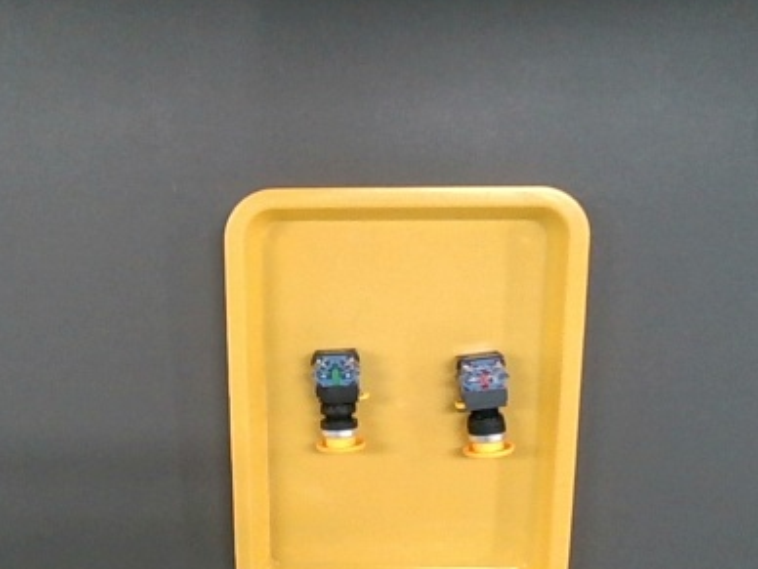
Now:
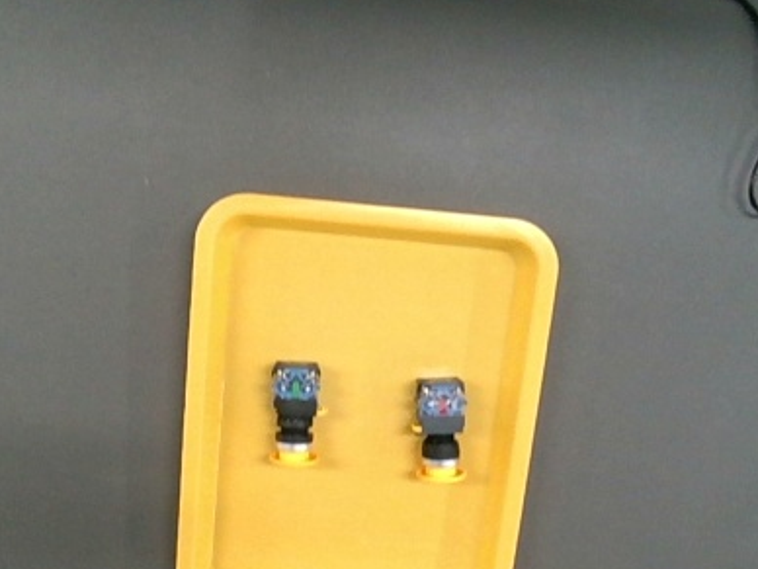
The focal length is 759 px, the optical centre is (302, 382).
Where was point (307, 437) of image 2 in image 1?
[352, 422]
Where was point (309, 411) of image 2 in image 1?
[351, 397]
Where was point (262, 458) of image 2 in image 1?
[310, 447]
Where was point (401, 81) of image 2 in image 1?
[414, 61]
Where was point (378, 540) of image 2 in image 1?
[431, 520]
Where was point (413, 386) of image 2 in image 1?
[453, 363]
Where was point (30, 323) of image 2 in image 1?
[77, 335]
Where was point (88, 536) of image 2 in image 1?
[150, 535]
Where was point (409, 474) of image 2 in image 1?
[456, 451]
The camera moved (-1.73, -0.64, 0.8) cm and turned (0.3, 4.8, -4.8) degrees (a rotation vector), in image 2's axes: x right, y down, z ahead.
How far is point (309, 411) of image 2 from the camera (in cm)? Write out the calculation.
In image 1: (351, 397)
Lens distortion: small
Corrected for the turn = (351, 397) rotated by (-0.3, -4.8, 4.8) degrees = (286, 402)
Disparity in x = 286 - 309 = -23 px
Pixels from centre = 286 - 302 = -16 px
Depth = (focal length * move right - pixels from centre * move ahead) / disparity = (759 * (-1.73) - (-16) * 0.8) / (-23) = (-1313.07 - (-12.8)) / (-23) = -1300.27 / (-23) = 56.5 cm
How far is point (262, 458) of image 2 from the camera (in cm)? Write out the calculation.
In image 1: (310, 447)
Lens distortion: small
Corrected for the turn = (310, 447) rotated by (-0.3, -4.8, 4.8) degrees = (241, 449)
Disparity in x = 241 - 262 = -21 px
Pixels from centre = 241 - 302 = -61 px
Depth = (focal length * move right - pixels from centre * move ahead) / disparity = (759 * (-1.73) - (-61) * 0.8) / (-21) = (-1313.07 - (-48.8)) / (-21) = -1264.27 / (-21) = 60.2 cm
